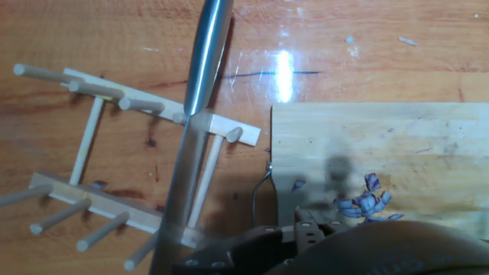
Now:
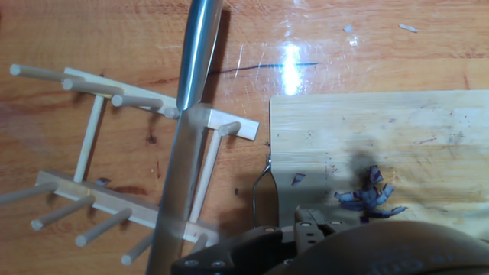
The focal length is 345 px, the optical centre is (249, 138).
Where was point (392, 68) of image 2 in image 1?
[390, 79]
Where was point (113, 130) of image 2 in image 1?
[111, 132]
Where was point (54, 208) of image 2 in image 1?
[47, 211]
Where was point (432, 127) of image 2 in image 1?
[428, 138]
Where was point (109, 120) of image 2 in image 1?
[108, 122]
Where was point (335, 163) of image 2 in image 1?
[334, 171]
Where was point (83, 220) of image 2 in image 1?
[77, 224]
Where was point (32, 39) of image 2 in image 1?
[30, 37]
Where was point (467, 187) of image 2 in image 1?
[460, 196]
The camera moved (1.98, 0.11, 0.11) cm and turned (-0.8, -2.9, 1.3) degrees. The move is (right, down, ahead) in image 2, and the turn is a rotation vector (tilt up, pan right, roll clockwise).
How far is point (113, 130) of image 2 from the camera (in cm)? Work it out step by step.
Match in image 1: (111, 132)
Lens distortion: small
With the camera's turn undone = (111, 132) rotated by (0.8, 2.9, -1.3) degrees = (131, 130)
Shift in x = 131 − 113 = 18 px
Pixels from centre = 131 − 249 = -118 px
Depth = (focal length × move right − pixels from centre × move ahead) ÷ shift = (345 × 1.98 − (-118) × 0.11) ÷ 18 = (683.1 − (-12.98)) ÷ 18 = 696.08 ÷ 18 = 38.7 cm
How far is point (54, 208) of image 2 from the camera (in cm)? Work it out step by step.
Match in image 1: (47, 211)
Lens distortion: small
With the camera's turn undone = (47, 211) rotated by (0.8, 2.9, -1.3) degrees = (72, 208)
Shift in x = 72 − 54 = 18 px
Pixels from centre = 72 − 249 = -177 px
Depth = (focal length × move right − pixels from centre × move ahead) ÷ shift = (345 × 1.98 − (-177) × 0.11) ÷ 18 = (683.1 − (-19.47)) ÷ 18 = 702.57 ÷ 18 = 39.0 cm
